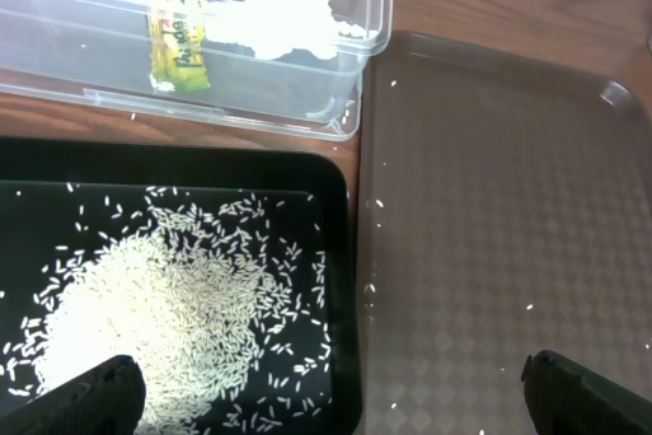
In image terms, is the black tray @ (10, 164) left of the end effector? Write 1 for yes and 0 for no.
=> 1
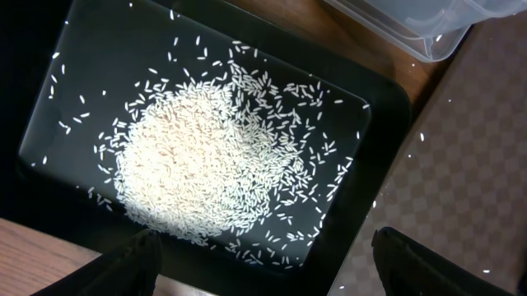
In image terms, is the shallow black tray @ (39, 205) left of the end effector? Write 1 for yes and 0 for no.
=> 1
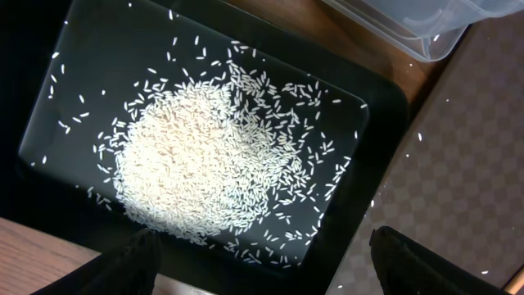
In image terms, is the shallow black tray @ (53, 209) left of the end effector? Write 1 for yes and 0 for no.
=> 1
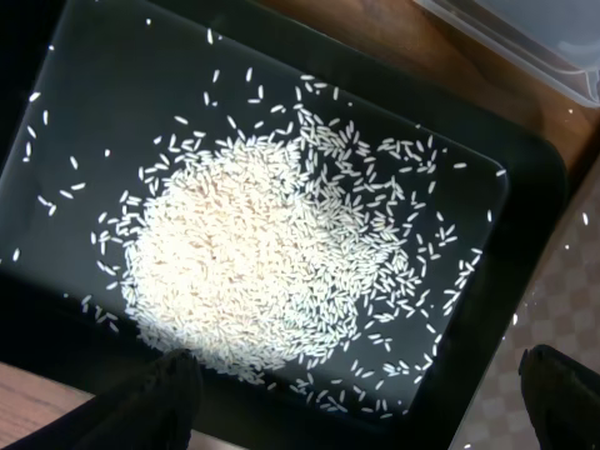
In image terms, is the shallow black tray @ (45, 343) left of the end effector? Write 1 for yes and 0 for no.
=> 1
